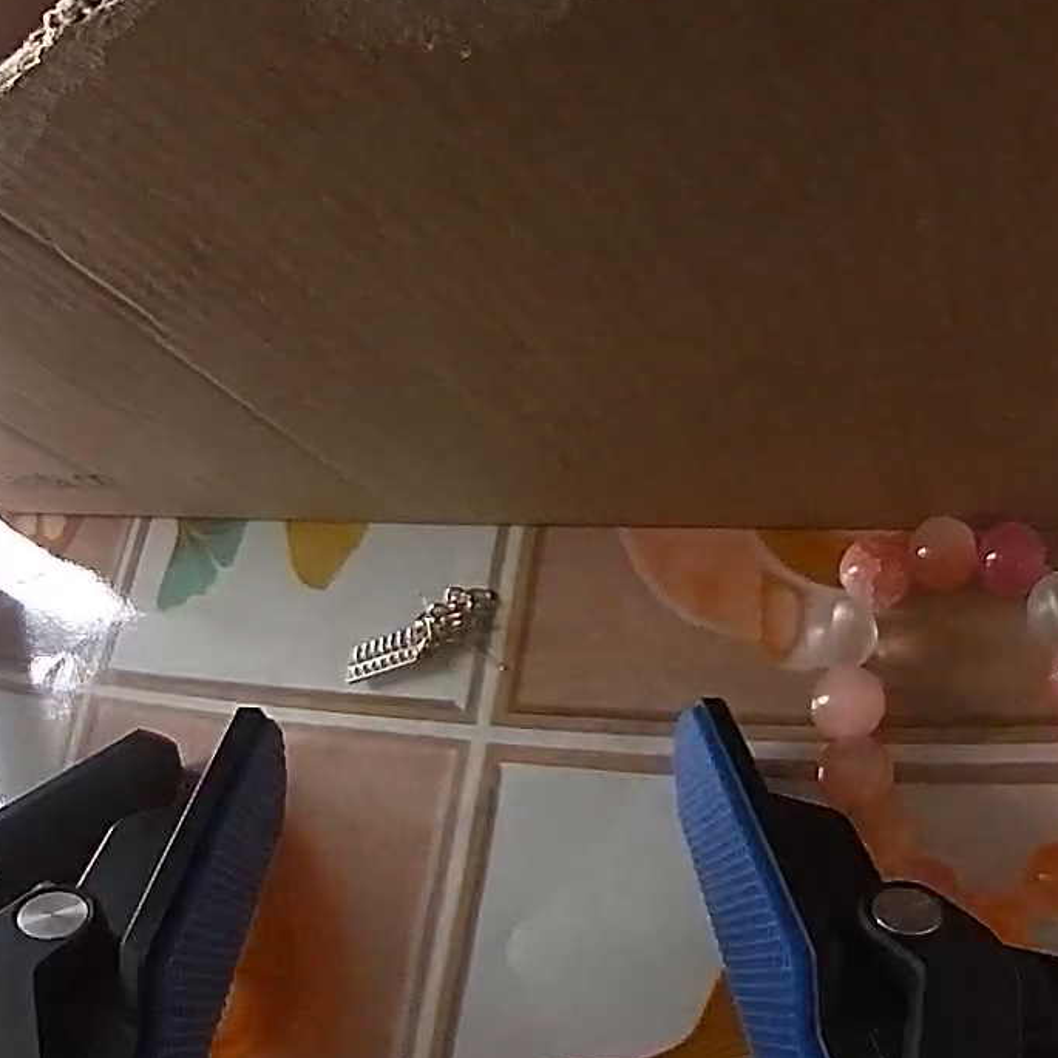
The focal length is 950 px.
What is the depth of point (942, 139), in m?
0.06
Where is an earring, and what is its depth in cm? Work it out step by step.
Location: (422, 637)
Endpoints: (350, 683), (494, 593)
Apparent span = √((494 - 350)² + (683 - 593)²) = 170 px
Real span ≈ 3.1 cm
Depth = focal length · real span / apparent span = 950 · 3.1 / 170 = 17.3 cm
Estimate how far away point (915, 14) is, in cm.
5.3
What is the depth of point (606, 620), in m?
0.15
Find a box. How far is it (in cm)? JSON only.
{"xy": [692, 181], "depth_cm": 7.7}
